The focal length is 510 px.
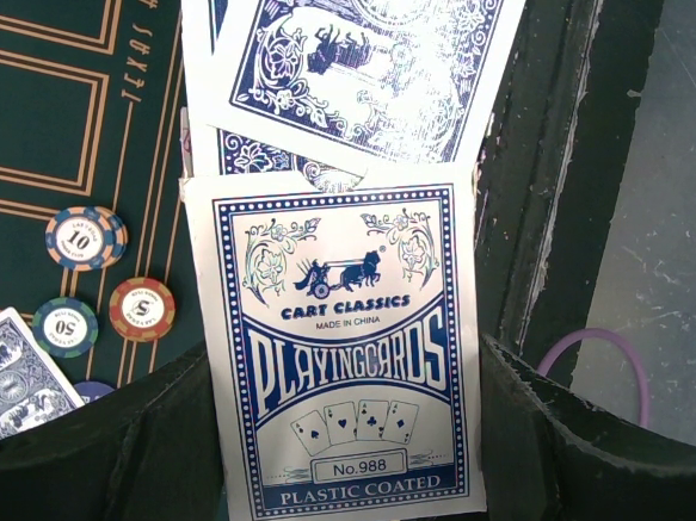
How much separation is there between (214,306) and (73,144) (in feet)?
0.928

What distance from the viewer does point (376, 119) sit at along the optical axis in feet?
0.375

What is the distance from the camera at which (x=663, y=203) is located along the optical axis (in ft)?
1.240

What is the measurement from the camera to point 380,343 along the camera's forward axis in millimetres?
119

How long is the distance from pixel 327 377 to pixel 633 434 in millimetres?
57

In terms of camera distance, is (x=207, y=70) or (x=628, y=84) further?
(x=628, y=84)

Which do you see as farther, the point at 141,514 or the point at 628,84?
the point at 628,84

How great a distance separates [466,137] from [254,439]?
0.262ft

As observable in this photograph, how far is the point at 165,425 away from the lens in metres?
0.092

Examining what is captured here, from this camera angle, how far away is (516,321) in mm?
380

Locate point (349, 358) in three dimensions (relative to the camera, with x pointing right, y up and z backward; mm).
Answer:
(1, -23, -119)

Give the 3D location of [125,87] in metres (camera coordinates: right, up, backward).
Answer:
(-0.143, 0.112, -0.338)

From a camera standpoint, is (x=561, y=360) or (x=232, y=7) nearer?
(x=232, y=7)

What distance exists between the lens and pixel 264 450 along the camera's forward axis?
70mm

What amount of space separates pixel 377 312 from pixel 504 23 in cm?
7.2

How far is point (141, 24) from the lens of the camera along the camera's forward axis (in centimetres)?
33.5

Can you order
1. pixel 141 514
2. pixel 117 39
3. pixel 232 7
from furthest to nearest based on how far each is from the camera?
1. pixel 117 39
2. pixel 232 7
3. pixel 141 514

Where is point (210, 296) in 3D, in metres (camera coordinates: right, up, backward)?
(-0.029, -0.008, -0.113)

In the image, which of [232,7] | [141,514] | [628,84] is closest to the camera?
[141,514]

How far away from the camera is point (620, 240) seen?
14.89 inches

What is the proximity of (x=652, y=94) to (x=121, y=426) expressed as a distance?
0.417 metres

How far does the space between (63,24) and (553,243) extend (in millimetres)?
361

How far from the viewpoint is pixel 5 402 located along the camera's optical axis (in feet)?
1.157
